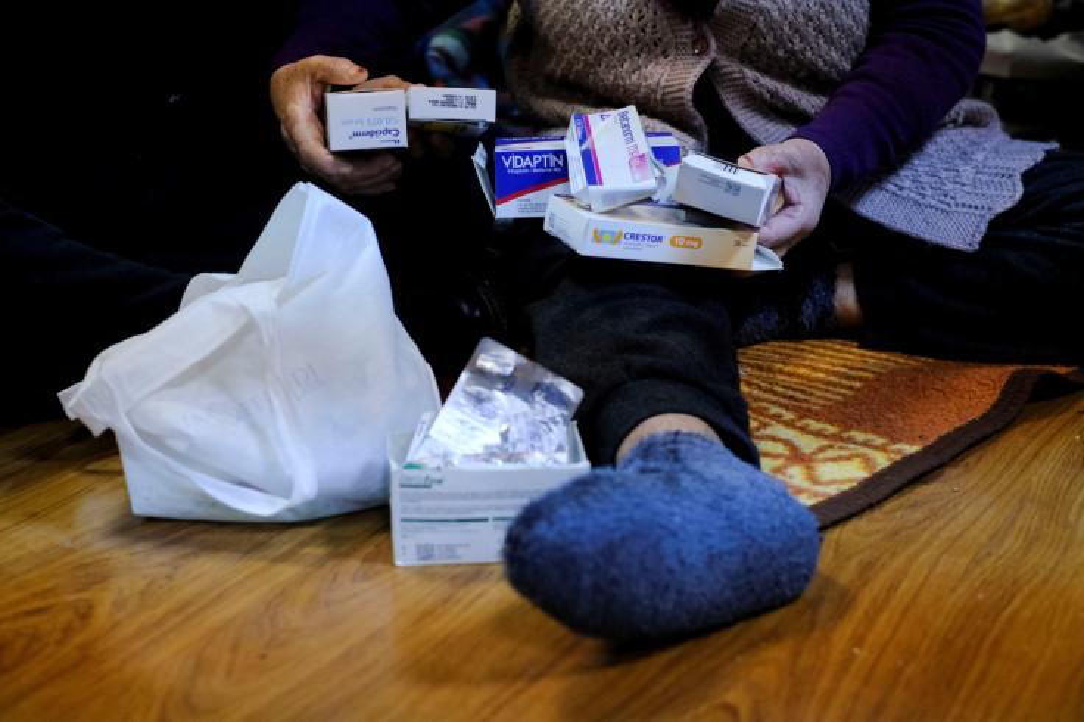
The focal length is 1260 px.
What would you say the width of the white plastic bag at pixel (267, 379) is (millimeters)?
Close to 203 millimeters.

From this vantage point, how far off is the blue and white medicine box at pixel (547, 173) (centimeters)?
Close to 91.6 centimeters.

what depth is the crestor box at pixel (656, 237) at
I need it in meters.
Around 0.856 meters.

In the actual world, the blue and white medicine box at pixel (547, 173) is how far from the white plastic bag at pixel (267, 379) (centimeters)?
27.4 centimeters

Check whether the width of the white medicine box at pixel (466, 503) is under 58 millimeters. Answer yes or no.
no

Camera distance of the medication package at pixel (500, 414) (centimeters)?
About 79.5 centimeters from the camera.

